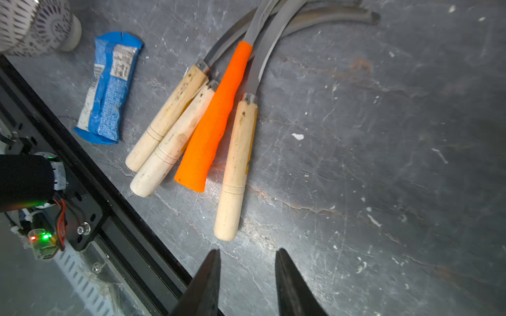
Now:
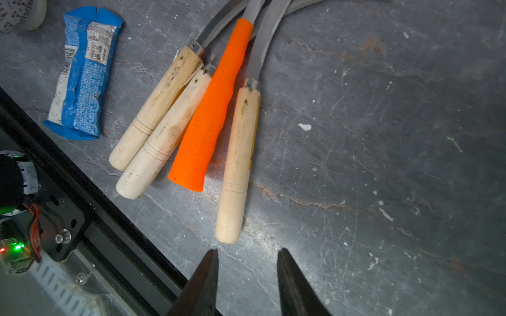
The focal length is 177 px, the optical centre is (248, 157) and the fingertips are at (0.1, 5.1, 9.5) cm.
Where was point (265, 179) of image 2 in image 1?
[261, 183]
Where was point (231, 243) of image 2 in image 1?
[228, 240]
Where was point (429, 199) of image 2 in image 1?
[416, 207]
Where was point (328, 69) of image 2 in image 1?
[320, 84]
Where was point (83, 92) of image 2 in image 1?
[106, 103]
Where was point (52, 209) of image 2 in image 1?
[76, 204]
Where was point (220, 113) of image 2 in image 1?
[221, 123]
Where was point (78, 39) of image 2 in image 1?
[105, 59]
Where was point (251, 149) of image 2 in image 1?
[247, 155]
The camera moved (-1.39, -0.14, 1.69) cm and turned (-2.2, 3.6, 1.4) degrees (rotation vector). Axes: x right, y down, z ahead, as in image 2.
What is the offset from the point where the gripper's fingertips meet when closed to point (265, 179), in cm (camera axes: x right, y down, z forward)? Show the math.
In image 1: (261, 183)
Lens distortion: small
With the camera's turn undone = (261, 183) rotated by (2.2, -3.6, -1.4) degrees = (250, 176)
Parallax in x = 250 - 265 = -15 px
Pixels from centre = 250 - 248 = 2 px
Depth = (focal length × move right - pixels from centre × move ahead) / parallax = (177 × (-1.39) - 2 × 1.69) / (-15) = (-246.03 - 3.38) / (-15) = -249.41 / (-15) = 16.6 cm
Right of the camera ≈ 1.6 cm
Down from the camera ≈ 1.9 cm
From the fingertips = (right, down, depth) - fingertips = (1.6, 1.9, 16.6) - (0.1, 5.1, 9.5) = (1.5, -3.2, 7.1) cm
Between the fingers? no
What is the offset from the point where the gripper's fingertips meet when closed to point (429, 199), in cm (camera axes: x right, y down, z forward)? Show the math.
In image 1: (416, 207)
Lens distortion: small
With the camera's turn undone = (416, 207) rotated by (2.2, -3.6, -1.4) degrees = (396, 194)
Parallax in x = 396 - 429 = -33 px
Pixels from centre = 396 - 248 = 148 px
Depth = (focal length × move right - pixels from centre × move ahead) / parallax = (177 × (-1.39) - 148 × 1.69) / (-33) = (-246.03 - 250.12) / (-33) = -496.15 / (-33) = 15.0 cm
Right of the camera ≈ 15.4 cm
Down from the camera ≈ 3.3 cm
From the fingertips = (right, down, depth) - fingertips = (15.4, 3.3, 15.0) - (0.1, 5.1, 9.5) = (15.3, -1.8, 5.5) cm
Between the fingers? no
